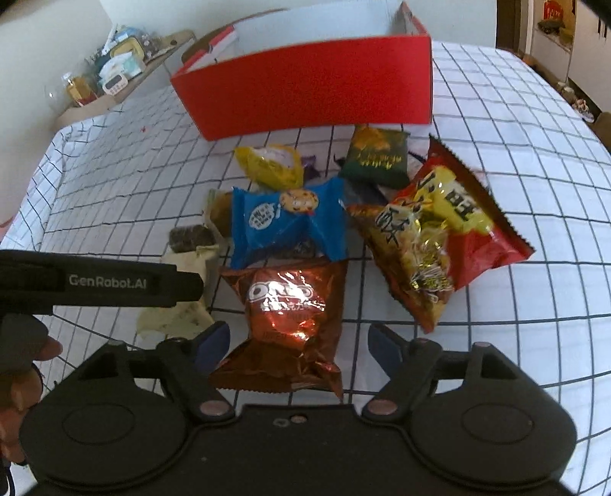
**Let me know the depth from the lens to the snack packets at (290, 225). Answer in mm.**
Its depth is about 183mm.

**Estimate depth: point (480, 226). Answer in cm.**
About 14cm from the camera.

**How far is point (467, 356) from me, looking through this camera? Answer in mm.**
That's 75mm.

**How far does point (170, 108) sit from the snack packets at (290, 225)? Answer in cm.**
I get 46cm.

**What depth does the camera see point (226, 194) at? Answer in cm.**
I'd estimate 24cm.

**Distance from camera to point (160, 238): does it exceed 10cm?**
Yep.

